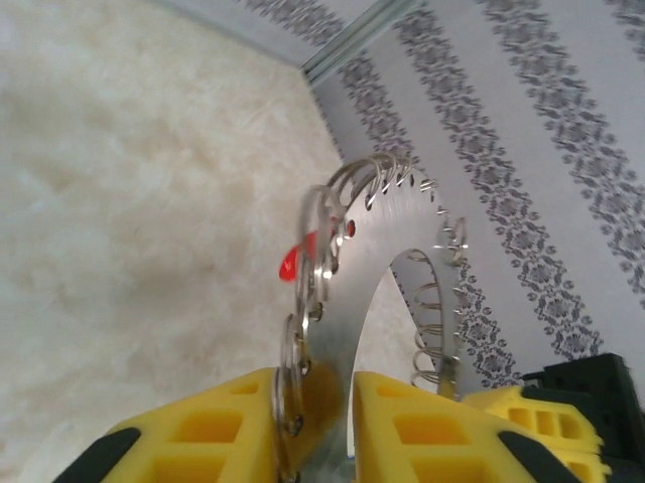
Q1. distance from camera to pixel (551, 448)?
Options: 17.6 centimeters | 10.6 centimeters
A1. 17.6 centimeters

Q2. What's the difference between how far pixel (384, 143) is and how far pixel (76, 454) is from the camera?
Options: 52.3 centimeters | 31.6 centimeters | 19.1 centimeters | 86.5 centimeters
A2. 52.3 centimeters

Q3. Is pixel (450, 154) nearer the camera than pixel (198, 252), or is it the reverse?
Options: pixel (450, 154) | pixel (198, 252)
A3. pixel (198, 252)

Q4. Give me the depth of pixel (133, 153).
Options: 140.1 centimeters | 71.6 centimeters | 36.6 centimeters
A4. 36.6 centimeters

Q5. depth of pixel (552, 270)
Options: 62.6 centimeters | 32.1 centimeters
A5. 62.6 centimeters

